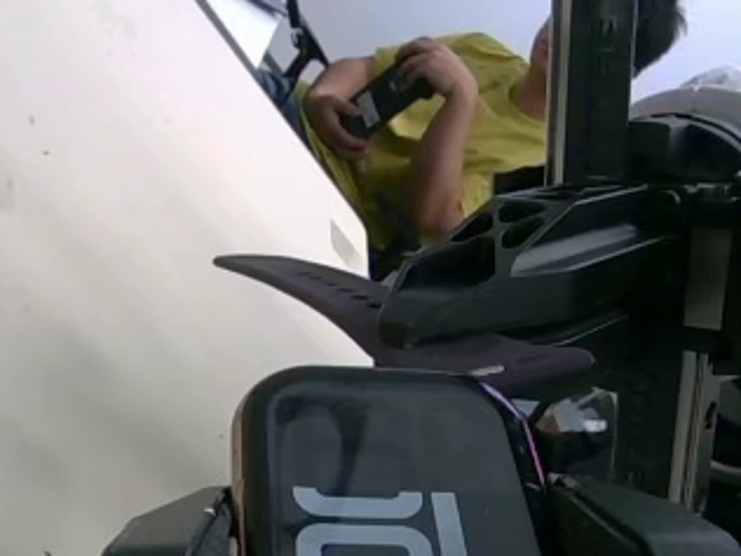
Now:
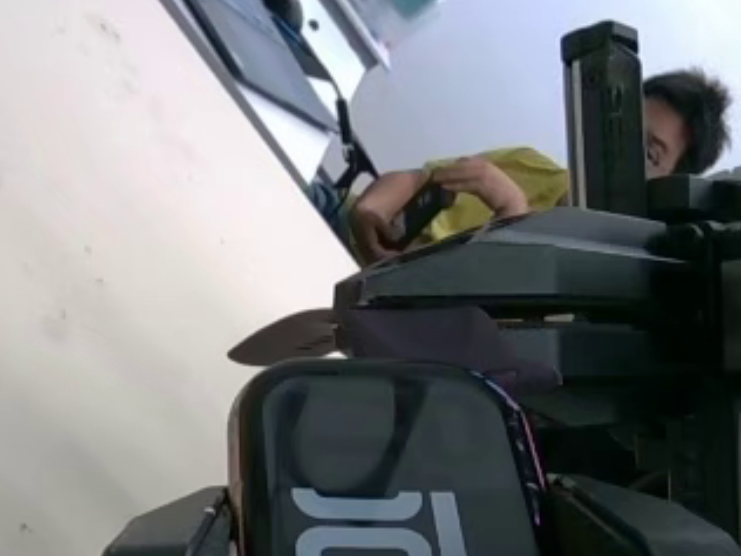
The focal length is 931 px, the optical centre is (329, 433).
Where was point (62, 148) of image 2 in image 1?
[1, 19]
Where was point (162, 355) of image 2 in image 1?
[112, 227]
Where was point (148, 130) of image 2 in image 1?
[89, 3]
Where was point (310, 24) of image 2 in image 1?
out of view
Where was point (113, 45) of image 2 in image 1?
out of view
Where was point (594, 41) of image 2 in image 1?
moved
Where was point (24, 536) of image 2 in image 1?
out of view
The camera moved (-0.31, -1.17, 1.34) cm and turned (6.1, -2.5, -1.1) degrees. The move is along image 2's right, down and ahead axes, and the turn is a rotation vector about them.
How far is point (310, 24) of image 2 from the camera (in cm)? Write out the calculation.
Match in image 1: out of view, so can't triangulate
Depth ≈ 127.1 cm
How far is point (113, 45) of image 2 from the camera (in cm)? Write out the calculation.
Match in image 1: out of view, so can't triangulate
Depth ≈ 45.6 cm
